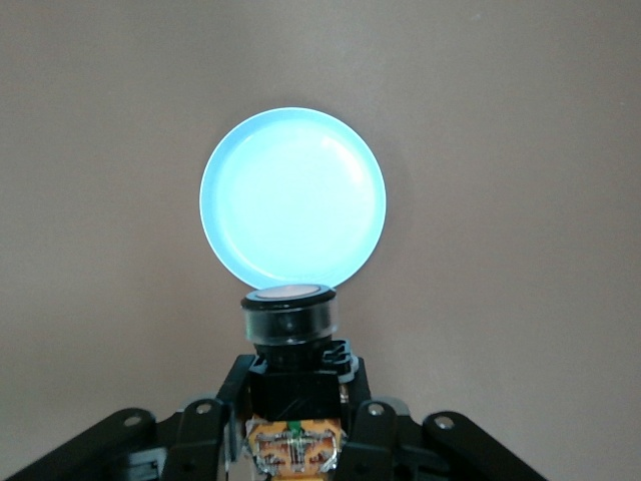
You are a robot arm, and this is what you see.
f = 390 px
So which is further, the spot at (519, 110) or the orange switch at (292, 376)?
spot at (519, 110)

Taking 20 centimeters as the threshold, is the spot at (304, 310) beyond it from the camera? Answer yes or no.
no

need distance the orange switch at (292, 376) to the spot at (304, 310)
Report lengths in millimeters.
23

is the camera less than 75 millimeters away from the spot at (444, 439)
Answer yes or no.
no

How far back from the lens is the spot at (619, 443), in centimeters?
41.0

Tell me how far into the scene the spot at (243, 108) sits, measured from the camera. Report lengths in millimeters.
400

